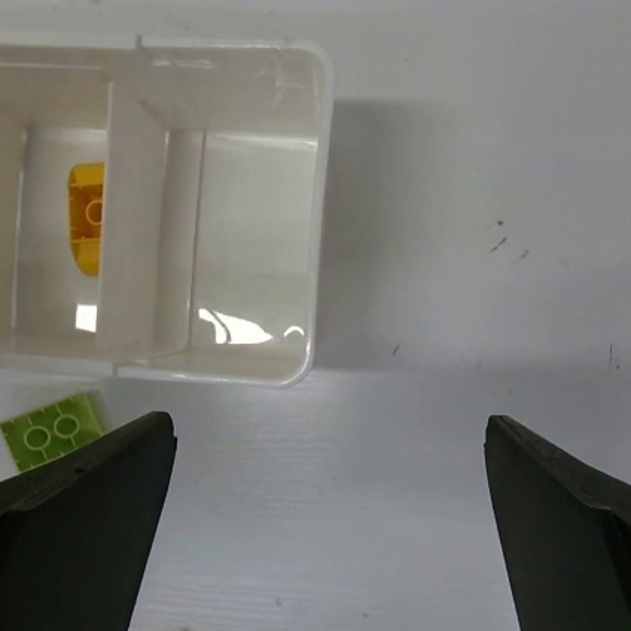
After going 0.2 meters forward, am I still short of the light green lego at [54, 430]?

No.

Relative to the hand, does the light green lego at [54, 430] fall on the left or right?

Left.

